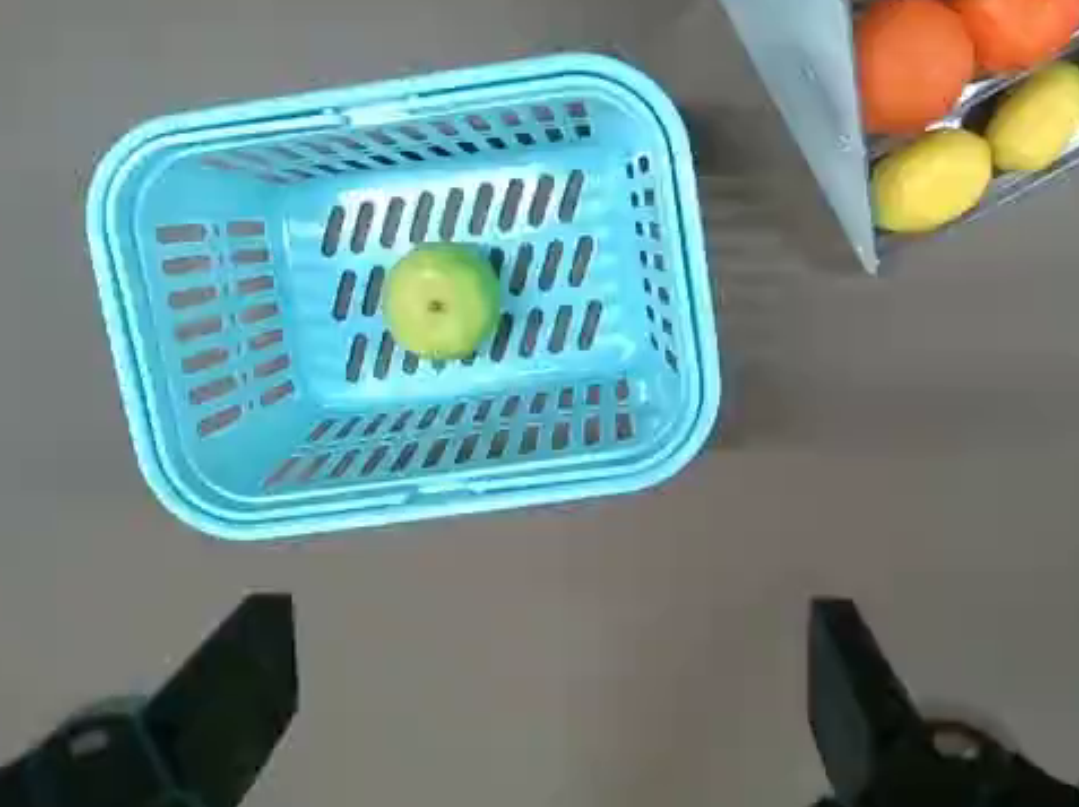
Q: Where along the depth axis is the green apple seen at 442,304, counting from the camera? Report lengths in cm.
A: 57.7 cm.
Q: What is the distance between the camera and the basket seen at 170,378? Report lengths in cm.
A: 49.4 cm.
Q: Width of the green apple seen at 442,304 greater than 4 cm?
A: Yes.
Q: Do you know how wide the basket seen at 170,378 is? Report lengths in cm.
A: 32.1 cm.
